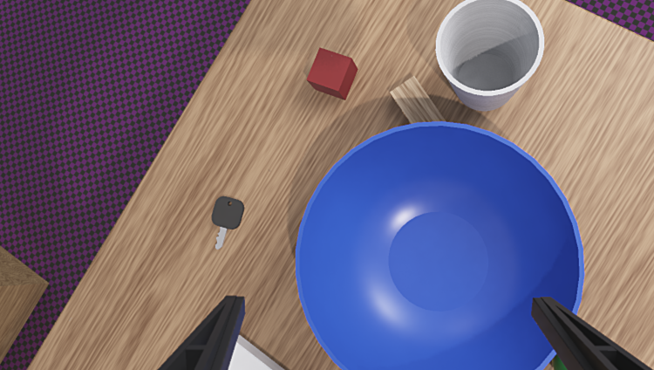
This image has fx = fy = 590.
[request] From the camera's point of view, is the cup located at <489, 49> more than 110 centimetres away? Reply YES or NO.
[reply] NO
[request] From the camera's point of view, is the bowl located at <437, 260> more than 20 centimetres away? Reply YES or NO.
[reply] YES
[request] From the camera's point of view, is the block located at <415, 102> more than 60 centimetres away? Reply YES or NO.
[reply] NO
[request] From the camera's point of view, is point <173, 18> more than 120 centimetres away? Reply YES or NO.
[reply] YES
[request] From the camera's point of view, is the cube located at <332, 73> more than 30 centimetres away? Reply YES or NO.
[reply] YES
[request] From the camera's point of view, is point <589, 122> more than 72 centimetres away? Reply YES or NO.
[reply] NO
